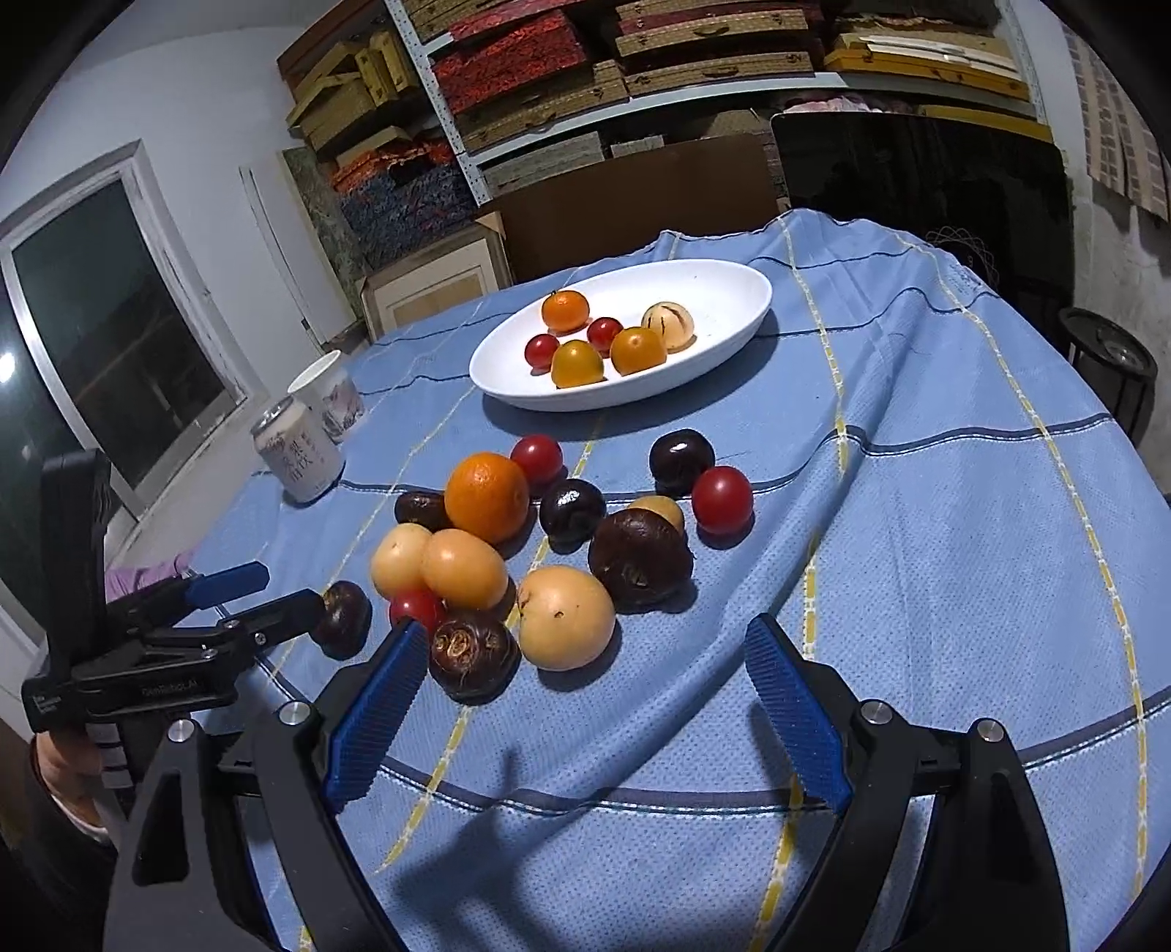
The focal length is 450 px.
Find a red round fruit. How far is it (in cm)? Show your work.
Pixel: (721, 493)
Edge pixels: (722, 466), (722, 535)
Span in pixels = 535 − 466 = 69 px
True span ≈ 3.0 cm
Distance = focal length × true span / span in pixels = 450 × 3.0 / 69 = 19.6 cm
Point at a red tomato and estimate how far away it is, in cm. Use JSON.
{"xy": [421, 603], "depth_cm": 19.4}
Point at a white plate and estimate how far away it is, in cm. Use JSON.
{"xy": [725, 295], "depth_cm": 35.7}
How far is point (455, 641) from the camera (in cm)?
17.8
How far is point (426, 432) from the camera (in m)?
0.375
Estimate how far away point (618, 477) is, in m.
0.252
